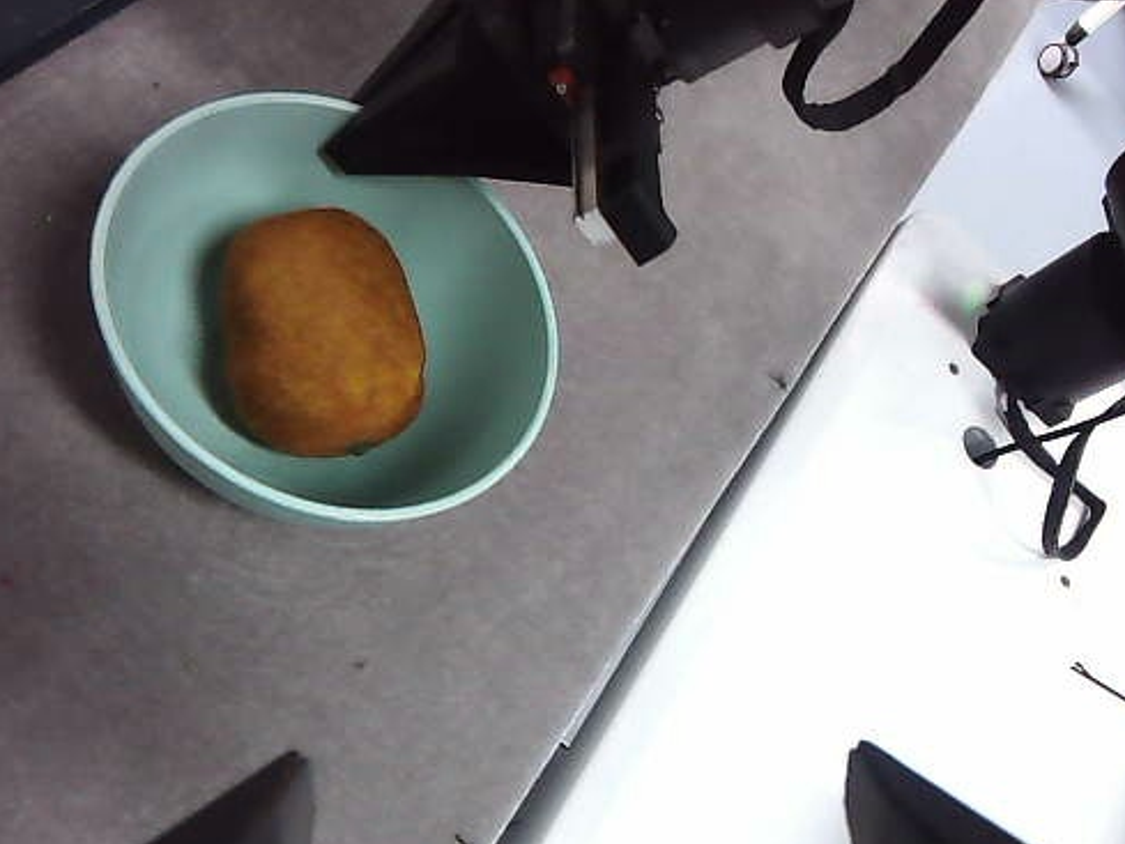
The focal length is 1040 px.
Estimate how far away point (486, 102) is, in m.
0.279
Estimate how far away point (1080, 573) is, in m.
0.468
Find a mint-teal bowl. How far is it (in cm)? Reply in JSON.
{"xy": [235, 162], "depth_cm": 28.4}
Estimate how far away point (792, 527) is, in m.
0.396
